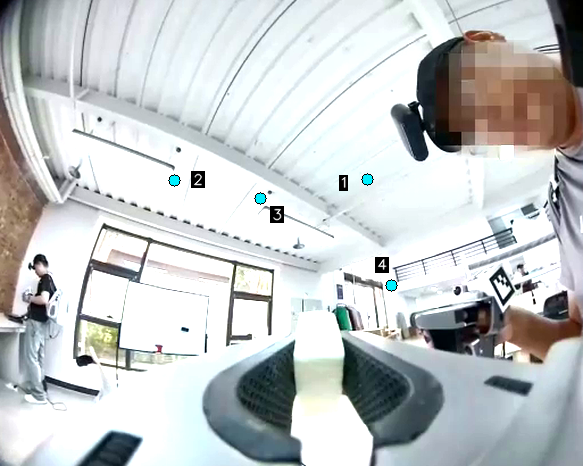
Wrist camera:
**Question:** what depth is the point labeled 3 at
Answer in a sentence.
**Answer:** Its depth is about 2.40 m.

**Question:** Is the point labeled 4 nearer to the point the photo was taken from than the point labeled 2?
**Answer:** no

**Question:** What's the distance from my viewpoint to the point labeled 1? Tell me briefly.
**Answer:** Roughly 1.98 m from the viewpoint.

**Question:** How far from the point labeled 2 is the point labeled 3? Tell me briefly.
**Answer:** ~1.18 m

